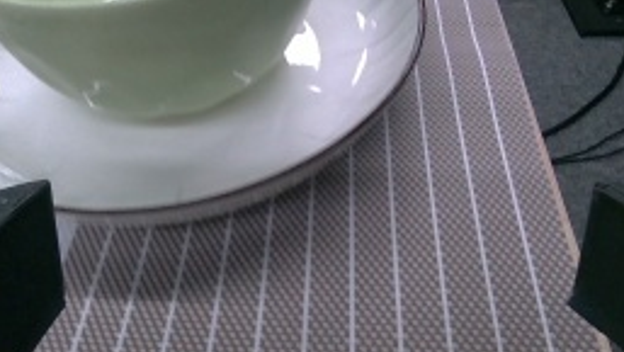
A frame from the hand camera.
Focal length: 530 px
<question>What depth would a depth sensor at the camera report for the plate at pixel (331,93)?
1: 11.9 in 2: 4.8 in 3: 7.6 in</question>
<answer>3</answer>
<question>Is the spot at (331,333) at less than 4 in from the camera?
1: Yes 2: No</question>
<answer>2</answer>
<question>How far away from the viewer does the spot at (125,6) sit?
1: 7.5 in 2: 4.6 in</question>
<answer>2</answer>
